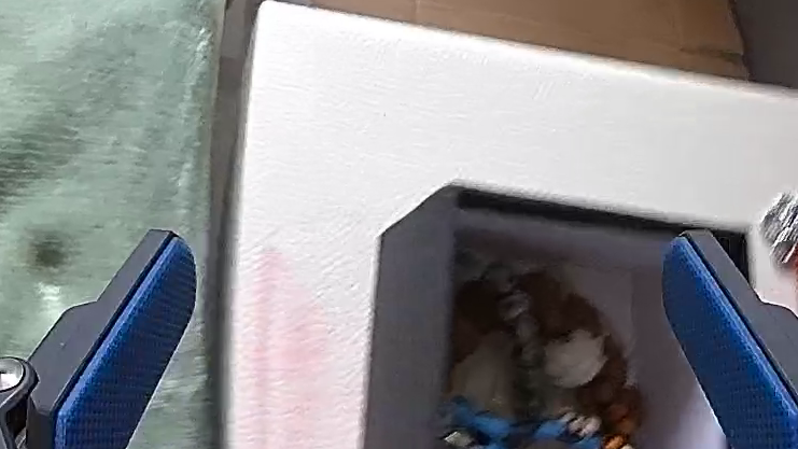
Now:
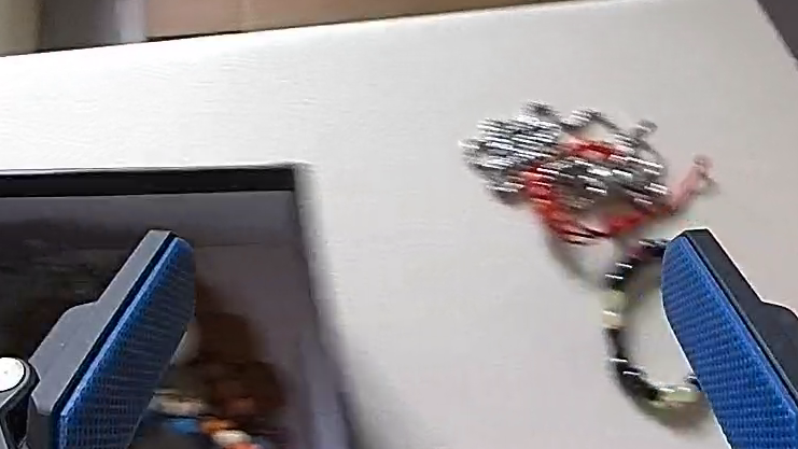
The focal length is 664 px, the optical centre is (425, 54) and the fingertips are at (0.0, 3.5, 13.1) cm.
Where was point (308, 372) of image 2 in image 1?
[675, 396]
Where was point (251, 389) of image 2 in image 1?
[629, 409]
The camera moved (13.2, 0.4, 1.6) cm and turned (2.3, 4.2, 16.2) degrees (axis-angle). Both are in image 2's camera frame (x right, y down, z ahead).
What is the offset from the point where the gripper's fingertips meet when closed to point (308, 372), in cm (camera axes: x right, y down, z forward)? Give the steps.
Match in image 1: (675, 396)
Lens distortion: too large to triangulate
Estimated depth ≈ 16.3 cm
Right of the camera ≈ -3.1 cm
Down from the camera ≈ 8.6 cm
Offset = (right, down, depth) - fingertips = (-3.1, 8.6, 16.3) - (0.0, 3.5, 13.1) = (-3.1, 5.1, 3.2) cm
Between the fingers? no
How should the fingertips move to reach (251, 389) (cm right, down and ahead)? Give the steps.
Match in image 1: (629, 409)
Lens distortion: too large to triangulate
Estimated depth ≈ 16.9 cm
Right of the camera ≈ -5.0 cm
Down from the camera ≈ 9.6 cm
Offset = (right, down, depth) - fingertips = (-5.0, 9.6, 16.9) - (0.0, 3.5, 13.1) = (-5.0, 6.1, 3.8) cm
Between the fingers? no
